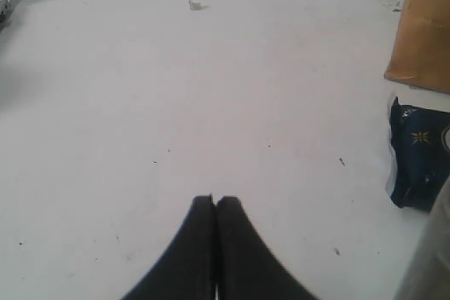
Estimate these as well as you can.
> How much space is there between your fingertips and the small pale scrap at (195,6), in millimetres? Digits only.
444
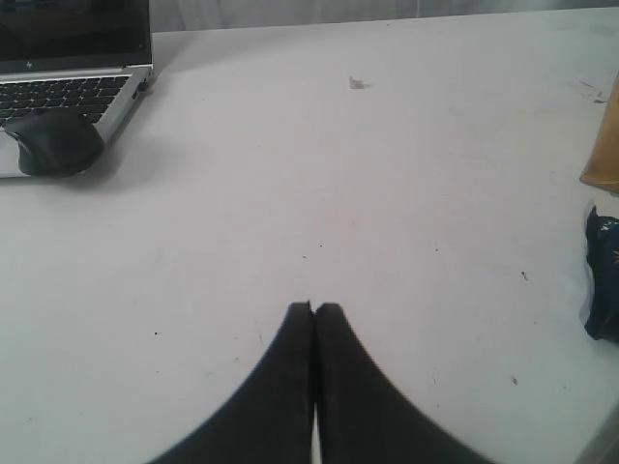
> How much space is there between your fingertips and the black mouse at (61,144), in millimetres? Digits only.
329
